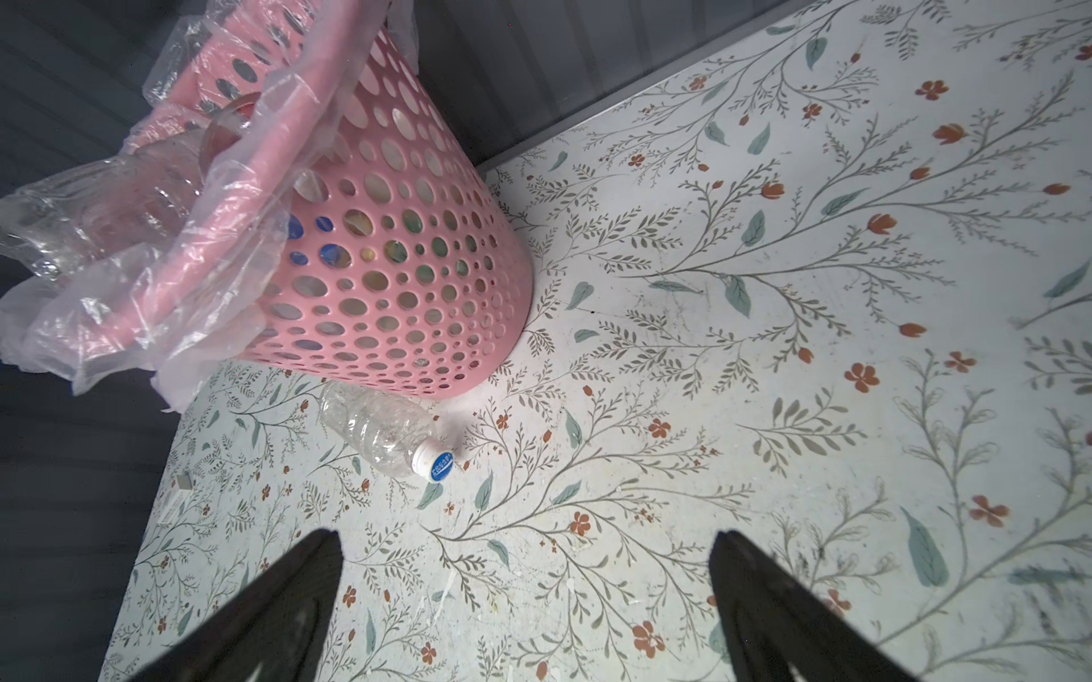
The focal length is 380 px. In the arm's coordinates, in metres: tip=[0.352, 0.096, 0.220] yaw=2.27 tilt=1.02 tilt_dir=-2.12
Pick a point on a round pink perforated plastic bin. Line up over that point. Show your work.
Round pink perforated plastic bin: at (396, 302)
Going straight down, the gripper lands at: (665, 544)
Gap right in the picture ≈ -0.118 m
Gap up in the picture ≈ 0.130 m
Picture right, in the arm's axes = (cos(yaw), sin(yaw)) = (cos(2.27), sin(2.27)) = (-0.644, 0.765)
Picture up, in the arm's axes = (-sin(yaw), cos(yaw)) = (-0.765, -0.644)
Move = gap right × picture right + gap up × picture up = -0.118 × (-0.644, 0.765) + 0.130 × (-0.765, -0.644) = (-0.023, -0.174) m
Goal = tip + move = (0.352, 0.096) + (-0.023, -0.174) = (0.329, -0.078) m
Length of the move = √((-0.023)² + (-0.174)²) = 0.176 m
Already lined up (within 0.02 m)? 0.176 ≥ 0.02, so no
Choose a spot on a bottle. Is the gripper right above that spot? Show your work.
Bottle: at (377, 420)
Going straight down, the gripper lands at: (665, 544)
Gap right in the picture ≈ -0.224 m
Gap up in the picture ≈ 0.096 m
Picture right, in the arm's axes = (cos(yaw), sin(yaw)) = (cos(2.27), sin(2.27)) = (-0.644, 0.765)
Picture up, in the arm's axes = (-sin(yaw), cos(yaw)) = (-0.765, -0.644)
Move = gap right × picture right + gap up × picture up = -0.224 × (-0.644, 0.765) + 0.096 × (-0.765, -0.644) = (0.071, -0.233) m
Goal = tip + move = (0.352, 0.096) + (0.071, -0.233) = (0.423, -0.137) m
Length of the move = √(0.071² + (-0.233)²) = 0.244 m
Lined up (within 0.02 m)? 0.244 ≥ 0.02, so no
